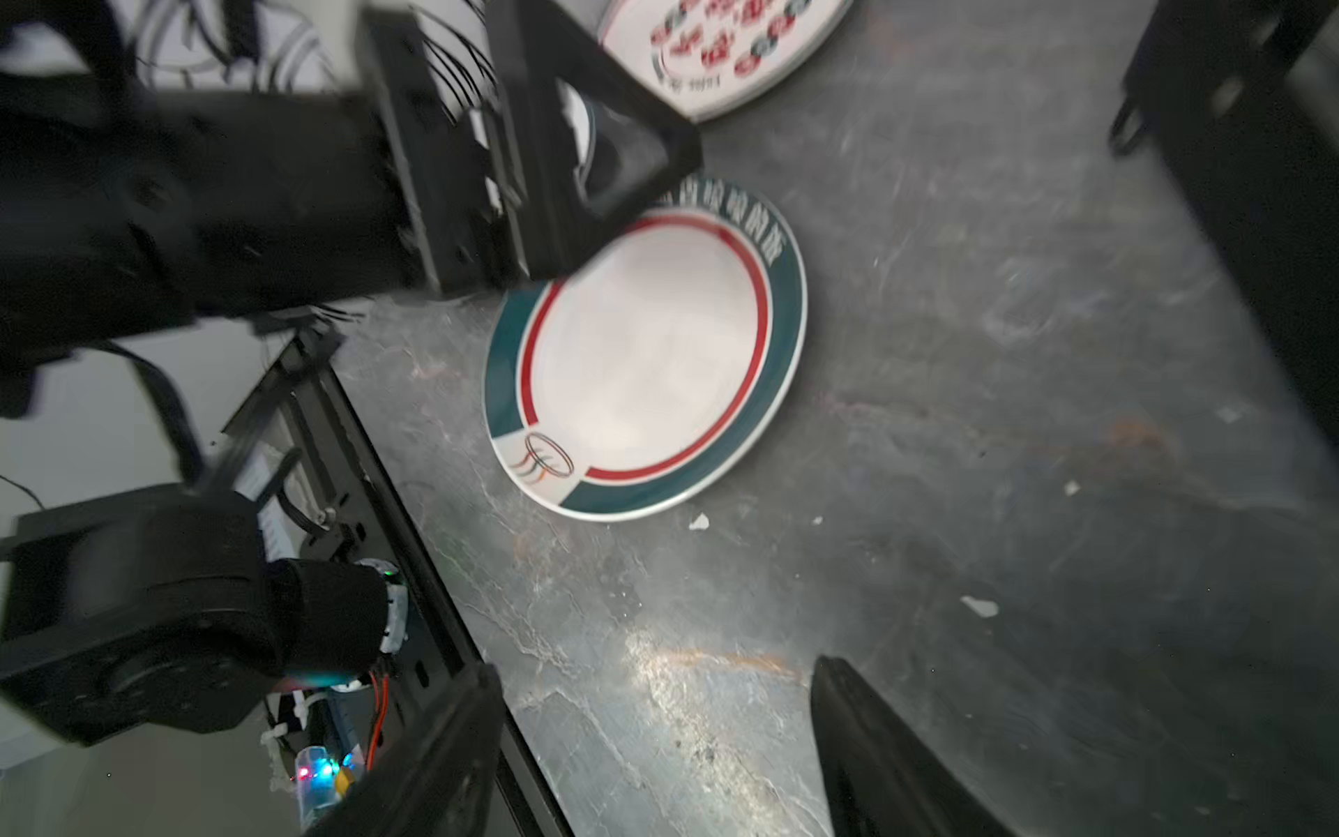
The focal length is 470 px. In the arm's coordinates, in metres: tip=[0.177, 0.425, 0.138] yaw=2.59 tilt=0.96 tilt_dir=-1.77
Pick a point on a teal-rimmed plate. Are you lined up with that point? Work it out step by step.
Teal-rimmed plate: pixel (644, 358)
Going straight down, the gripper lands at: (789, 661)
Offset right in the picture ≈ -0.067 m
Offset up in the picture ≈ 0.147 m
Picture right, in the arm's axes = (cos(yaw), sin(yaw)) = (cos(2.59), sin(2.59)) = (-0.852, 0.524)
Picture up, in the arm's axes = (-sin(yaw), cos(yaw)) = (-0.524, -0.852)
Move = offset right × picture right + offset up × picture up = -0.067 × (-0.852, 0.524) + 0.147 × (-0.524, -0.852) = (-0.020, -0.160) m
Goal = tip + move = (0.177, 0.425) + (-0.020, -0.160) = (0.157, 0.265) m
Length of the move = √((-0.020)² + (-0.160)²) = 0.161 m
Lined up (within 0.02 m)? 0.161 ≥ 0.02, so no
